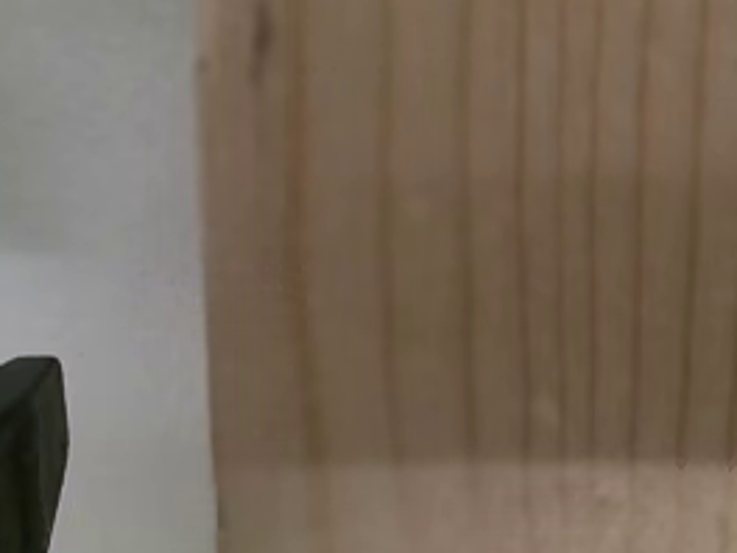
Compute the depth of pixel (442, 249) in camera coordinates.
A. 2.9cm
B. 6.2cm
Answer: B. 6.2cm
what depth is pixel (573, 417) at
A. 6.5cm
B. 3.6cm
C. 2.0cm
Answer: A. 6.5cm
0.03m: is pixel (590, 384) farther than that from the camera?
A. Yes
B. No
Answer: A. Yes
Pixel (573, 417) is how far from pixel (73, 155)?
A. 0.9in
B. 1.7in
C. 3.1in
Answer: C. 3.1in
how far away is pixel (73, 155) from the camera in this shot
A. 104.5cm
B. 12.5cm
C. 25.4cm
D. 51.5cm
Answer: B. 12.5cm
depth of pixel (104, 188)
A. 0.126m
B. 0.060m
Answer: A. 0.126m
